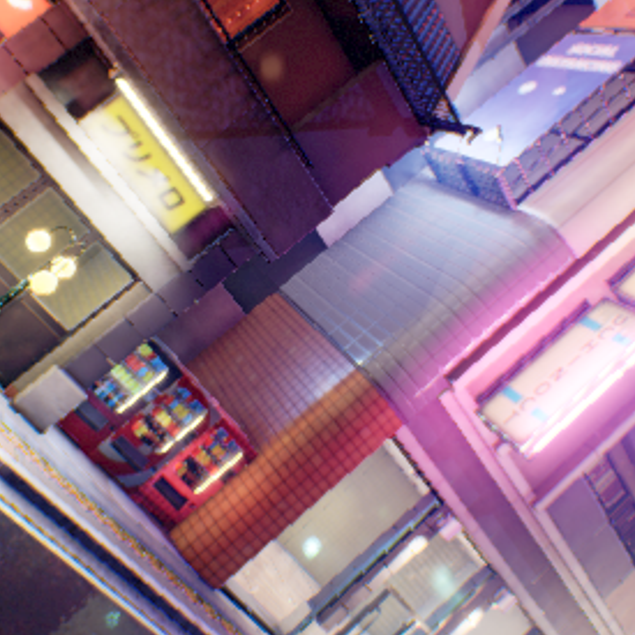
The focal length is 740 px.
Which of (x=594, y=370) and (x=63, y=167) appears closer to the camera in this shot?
(x=63, y=167)

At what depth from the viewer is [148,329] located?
11.3 metres

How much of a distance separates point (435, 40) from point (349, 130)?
7.35 feet

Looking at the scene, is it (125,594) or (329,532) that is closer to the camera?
(125,594)

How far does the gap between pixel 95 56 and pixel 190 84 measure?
5.00 ft

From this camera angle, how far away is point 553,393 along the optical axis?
44.0 feet

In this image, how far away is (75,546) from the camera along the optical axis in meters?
9.95

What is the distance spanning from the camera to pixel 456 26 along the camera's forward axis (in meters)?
11.8

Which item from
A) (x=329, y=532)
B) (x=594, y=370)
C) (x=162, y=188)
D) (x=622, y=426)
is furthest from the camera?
(x=329, y=532)

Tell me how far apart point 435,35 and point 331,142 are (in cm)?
264

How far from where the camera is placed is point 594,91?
1463cm

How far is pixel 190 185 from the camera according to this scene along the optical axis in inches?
421

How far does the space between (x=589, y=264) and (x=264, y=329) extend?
6959 mm

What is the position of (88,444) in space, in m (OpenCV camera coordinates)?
(-3.74, 2.01, 12.22)

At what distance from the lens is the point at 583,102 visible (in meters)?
14.6

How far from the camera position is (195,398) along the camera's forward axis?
1287 cm

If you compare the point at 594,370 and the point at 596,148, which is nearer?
the point at 594,370

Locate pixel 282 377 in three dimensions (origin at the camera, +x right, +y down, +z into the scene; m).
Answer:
(-0.71, 1.13, 14.96)

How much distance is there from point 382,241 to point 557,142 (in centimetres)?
433

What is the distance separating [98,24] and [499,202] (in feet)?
30.7

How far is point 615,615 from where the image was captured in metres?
18.7

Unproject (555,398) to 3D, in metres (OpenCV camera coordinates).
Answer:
(4.18, 1.35, 13.31)

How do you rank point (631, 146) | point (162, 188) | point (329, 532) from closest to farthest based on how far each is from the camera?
point (162, 188), point (631, 146), point (329, 532)
